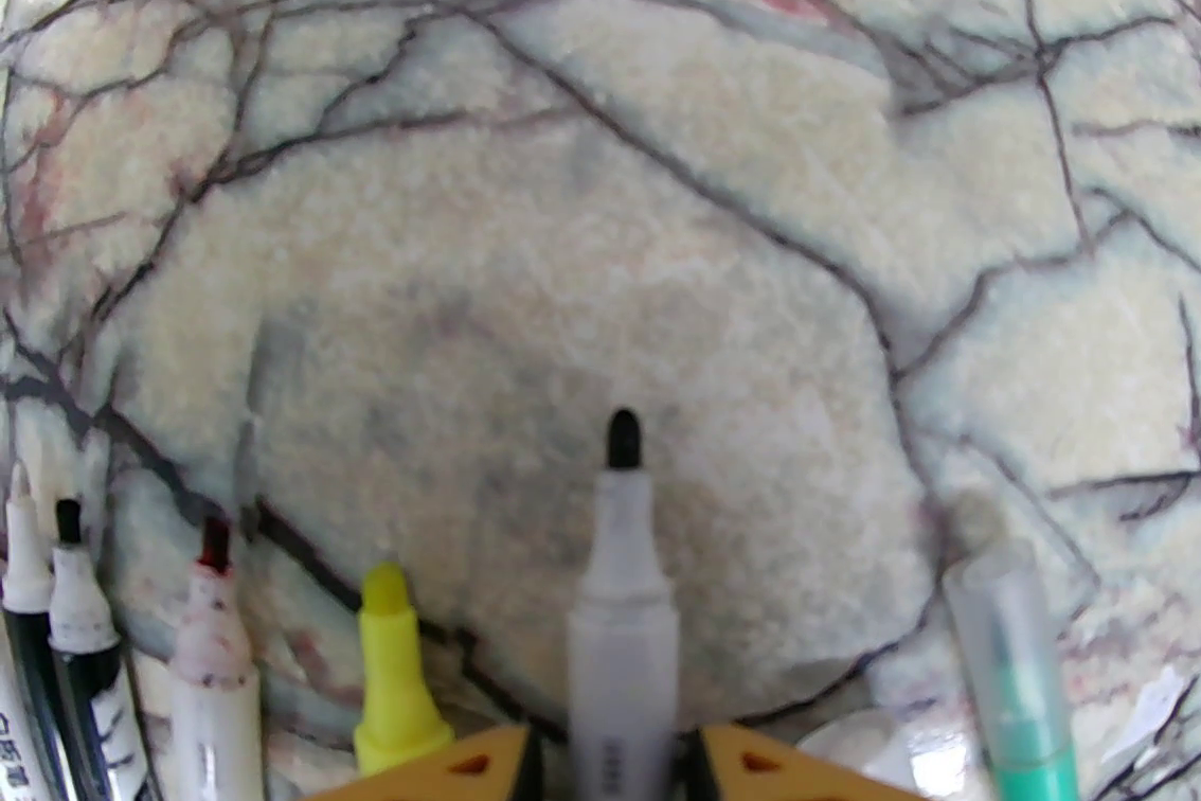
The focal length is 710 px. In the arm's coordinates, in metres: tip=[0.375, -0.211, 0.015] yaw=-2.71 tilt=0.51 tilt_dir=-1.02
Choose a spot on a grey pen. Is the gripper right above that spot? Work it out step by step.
Grey pen: at (625, 624)
Where the gripper would land: (582, 730)
Gap right in the image ~ 0.006 m
Gap up in the image ~ 0.017 m
Image right, in the arm's axes = (cos(yaw), sin(yaw)) = (cos(-2.71), sin(-2.71)) = (-0.908, -0.418)
Image up, in the arm's axes = (-sin(yaw), cos(yaw)) = (0.418, -0.908)
Move = gap right * image right + gap up * image up = 0.006 * (-0.908, -0.418) + 0.017 * (0.418, -0.908) = (0.002, -0.018) m
Target = tip + move = (0.375, -0.211) + (0.002, -0.018) = (0.377, -0.229) m
Distance to move = sqrt(0.002**2 + (-0.018)**2) = 0.018 m
Lined up (within 0.02 m)? 0.018 < 0.02, so yes
